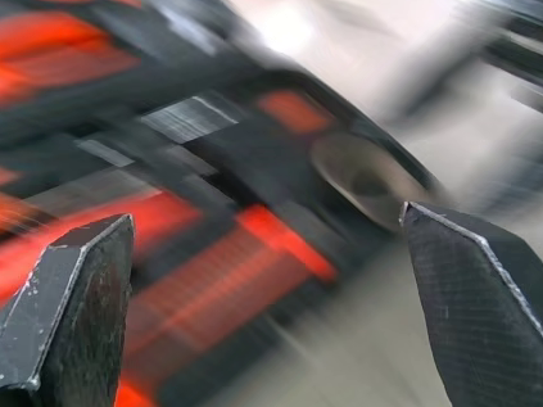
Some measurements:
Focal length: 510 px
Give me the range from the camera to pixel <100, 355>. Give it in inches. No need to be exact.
3

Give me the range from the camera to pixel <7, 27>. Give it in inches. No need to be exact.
9

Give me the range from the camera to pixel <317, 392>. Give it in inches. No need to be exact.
7

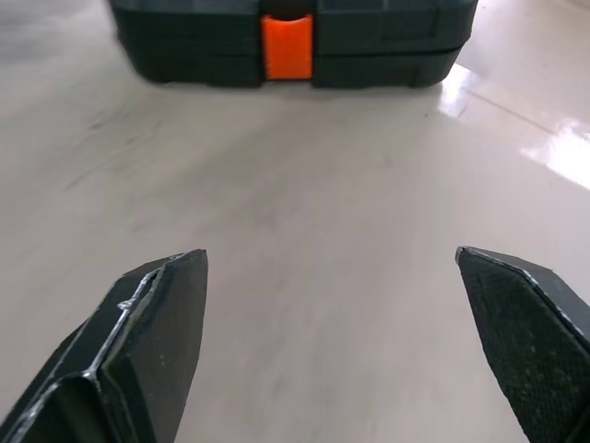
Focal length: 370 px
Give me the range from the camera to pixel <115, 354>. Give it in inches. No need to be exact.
2

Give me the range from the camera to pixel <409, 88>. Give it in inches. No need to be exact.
10

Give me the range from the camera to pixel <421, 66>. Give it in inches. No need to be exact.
9

